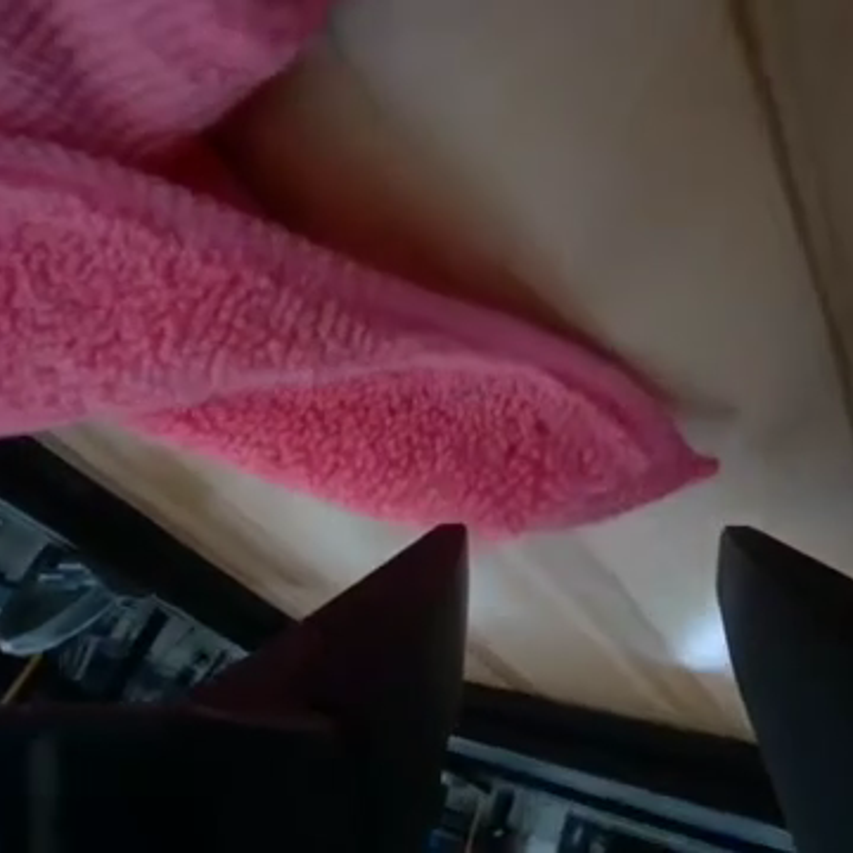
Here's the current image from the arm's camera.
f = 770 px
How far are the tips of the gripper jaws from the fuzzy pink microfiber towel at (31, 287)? 0.087 meters
